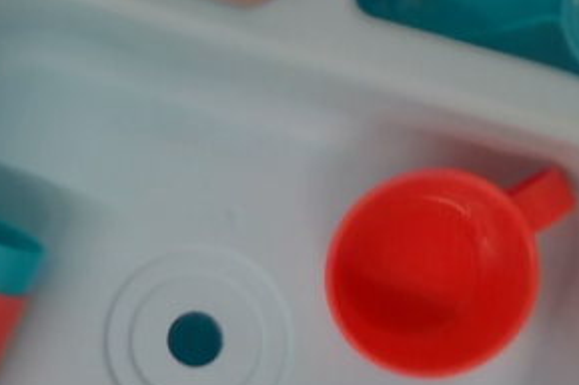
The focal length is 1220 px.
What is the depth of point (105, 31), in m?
0.35
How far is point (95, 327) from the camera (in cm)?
39.5
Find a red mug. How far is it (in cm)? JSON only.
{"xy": [433, 257], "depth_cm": 38.0}
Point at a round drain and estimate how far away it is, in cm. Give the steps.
Pixel: (197, 331)
Opposite edges: (107, 339), (287, 339)
Span in pixels = 287 − 107 = 180 px
Physical span ≈ 5.8 cm
Distance = focal length × physical span ÷ span in pixels = 1220 × 5.8 ÷ 180 = 39.3 cm
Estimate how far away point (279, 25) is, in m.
0.32
